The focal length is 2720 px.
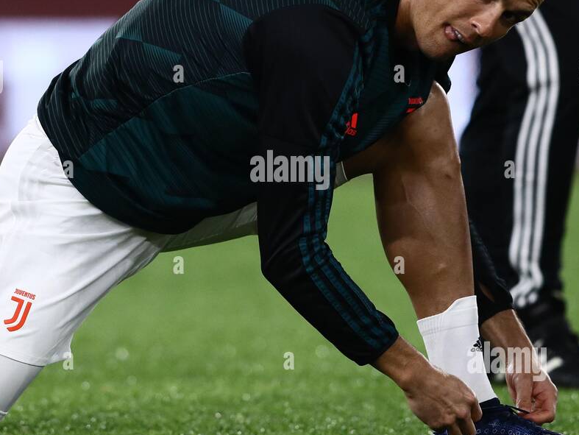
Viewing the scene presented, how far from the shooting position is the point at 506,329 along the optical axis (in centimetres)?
584

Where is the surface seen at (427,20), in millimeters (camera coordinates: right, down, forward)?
(250, -357, 4951)

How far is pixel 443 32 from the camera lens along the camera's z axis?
195 inches

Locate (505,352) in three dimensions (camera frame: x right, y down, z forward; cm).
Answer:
(46, 29, 582)

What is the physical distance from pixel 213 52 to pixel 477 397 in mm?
948

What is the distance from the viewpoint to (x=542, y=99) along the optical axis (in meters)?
7.35

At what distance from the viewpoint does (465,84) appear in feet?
64.3

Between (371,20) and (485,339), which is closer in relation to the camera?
(371,20)

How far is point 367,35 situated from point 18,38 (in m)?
16.7

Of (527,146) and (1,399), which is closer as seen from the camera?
(1,399)

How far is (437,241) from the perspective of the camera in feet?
18.6

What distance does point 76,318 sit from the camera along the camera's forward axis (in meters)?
5.48

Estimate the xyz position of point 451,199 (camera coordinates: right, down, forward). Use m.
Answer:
(0.34, -0.04, 5.73)

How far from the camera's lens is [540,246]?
7395mm

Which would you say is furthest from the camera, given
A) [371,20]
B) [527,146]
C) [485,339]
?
[527,146]

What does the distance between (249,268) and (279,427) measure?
646 cm

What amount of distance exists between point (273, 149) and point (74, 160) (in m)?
0.83

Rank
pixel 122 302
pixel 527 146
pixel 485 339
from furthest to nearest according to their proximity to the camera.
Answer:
pixel 122 302, pixel 527 146, pixel 485 339

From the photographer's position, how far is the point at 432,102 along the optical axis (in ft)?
18.8

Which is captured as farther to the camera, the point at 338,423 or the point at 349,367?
the point at 349,367

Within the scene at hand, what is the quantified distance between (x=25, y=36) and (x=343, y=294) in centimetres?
1697

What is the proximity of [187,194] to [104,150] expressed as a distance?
189 mm

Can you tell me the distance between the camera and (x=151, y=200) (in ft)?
17.5
